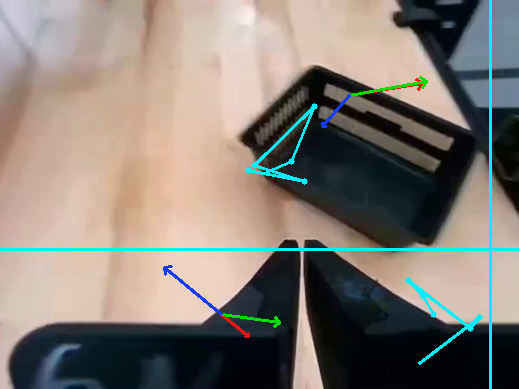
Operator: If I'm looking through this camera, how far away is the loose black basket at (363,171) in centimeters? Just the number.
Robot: 31.3
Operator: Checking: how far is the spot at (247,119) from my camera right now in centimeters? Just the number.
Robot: 35.4
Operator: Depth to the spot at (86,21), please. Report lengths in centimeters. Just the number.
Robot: 45.7
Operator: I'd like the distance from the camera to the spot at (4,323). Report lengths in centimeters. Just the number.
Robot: 24.6
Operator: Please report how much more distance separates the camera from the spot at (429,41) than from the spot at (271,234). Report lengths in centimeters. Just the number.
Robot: 14.3
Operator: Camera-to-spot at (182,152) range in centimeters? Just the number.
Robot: 33.1
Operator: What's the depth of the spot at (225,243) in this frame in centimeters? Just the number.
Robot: 27.7
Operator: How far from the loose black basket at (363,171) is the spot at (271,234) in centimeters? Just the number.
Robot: 10.5
